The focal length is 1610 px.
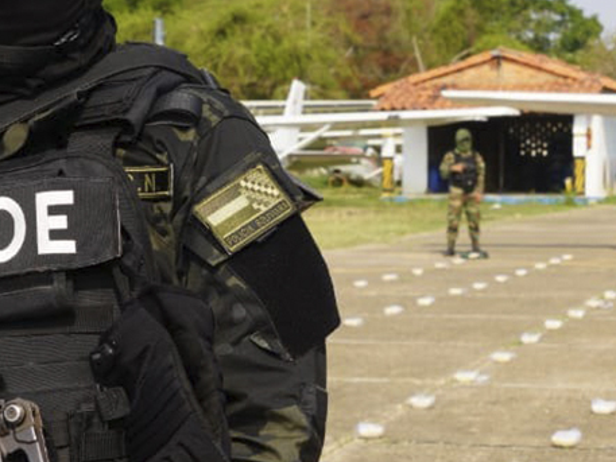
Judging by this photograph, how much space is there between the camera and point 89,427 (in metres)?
2.05

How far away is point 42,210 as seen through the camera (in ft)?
6.81

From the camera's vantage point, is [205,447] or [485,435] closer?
[205,447]

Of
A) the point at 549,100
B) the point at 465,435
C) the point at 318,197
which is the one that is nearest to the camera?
the point at 318,197

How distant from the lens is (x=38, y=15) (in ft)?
7.21

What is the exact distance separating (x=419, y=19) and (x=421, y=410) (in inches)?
2626

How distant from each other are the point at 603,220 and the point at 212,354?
29965mm

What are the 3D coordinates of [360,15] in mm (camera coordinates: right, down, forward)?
(2445, -10018, 74369)

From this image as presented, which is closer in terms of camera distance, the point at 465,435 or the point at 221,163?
the point at 221,163

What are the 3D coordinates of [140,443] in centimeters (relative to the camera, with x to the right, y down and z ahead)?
(-21, 27, 203)

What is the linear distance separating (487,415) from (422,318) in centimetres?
488

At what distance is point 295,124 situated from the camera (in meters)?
36.9

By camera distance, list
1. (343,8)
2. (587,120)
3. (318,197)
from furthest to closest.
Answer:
1. (343,8)
2. (587,120)
3. (318,197)

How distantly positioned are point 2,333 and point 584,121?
41.8 m

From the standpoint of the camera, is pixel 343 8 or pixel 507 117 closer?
pixel 507 117

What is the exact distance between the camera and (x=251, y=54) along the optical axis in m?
54.7

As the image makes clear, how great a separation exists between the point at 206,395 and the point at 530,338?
998cm

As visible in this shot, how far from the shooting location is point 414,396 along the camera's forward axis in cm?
902

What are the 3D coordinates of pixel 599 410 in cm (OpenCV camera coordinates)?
(154, 95, 846)

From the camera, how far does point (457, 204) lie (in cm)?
2019

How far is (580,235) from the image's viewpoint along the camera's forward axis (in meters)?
25.9

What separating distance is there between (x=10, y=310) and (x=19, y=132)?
254 mm

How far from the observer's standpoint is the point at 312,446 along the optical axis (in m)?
2.13
